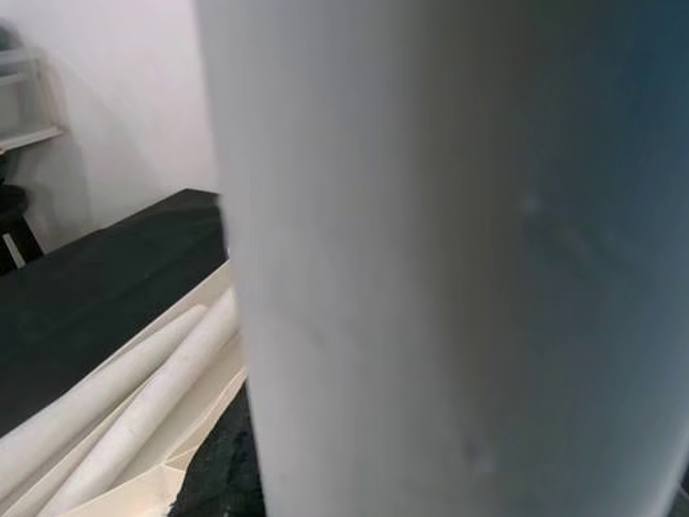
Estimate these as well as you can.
1. Looking at this photo, what's the depth of the surface at column 129, row 439 in inches? Number only.
15.5
2. does the surface at column 552, row 350 sit closer to the lens than the surface at column 5, row 77 does
Write 1 for yes and 0 for no.
1
3. Is the gap between the camera and the surface at column 633, row 348 smaller than 1.4 inches? Write 1 for yes and 0 for no.
0
4. Depth to the surface at column 548, row 492, please. I need it in inches. Number only.
2.4
5. how far is it the surface at column 339, row 9 to the surface at column 5, row 77
I need it in inches. Number only.
41.4
6. What's the 3D distance the surface at column 129, row 439 to the surface at column 552, row 350 in inches? Number only.
15.7
7. How far does the surface at column 447, row 113 sit from the surface at column 548, row 492 in inches? Number only.
1.7
